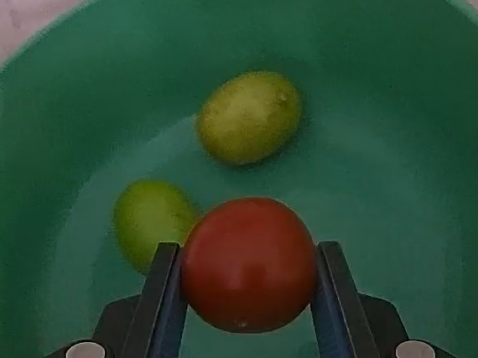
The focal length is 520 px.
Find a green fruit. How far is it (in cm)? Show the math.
Position in the image: (250, 119)
Edges: (206, 150), (293, 85)
Apparent size = sqrt((293 - 206)^2 + (150 - 85)^2) = 109 px
Actual size ≈ 4.4 cm
Depth = focal length * actual size / apparent size = 520 * 4.4 / 109 = 21.0 cm
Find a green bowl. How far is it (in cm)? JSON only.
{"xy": [431, 157], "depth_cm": 18.6}
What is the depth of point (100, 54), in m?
0.209
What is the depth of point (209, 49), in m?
0.221
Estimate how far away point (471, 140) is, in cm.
16.3
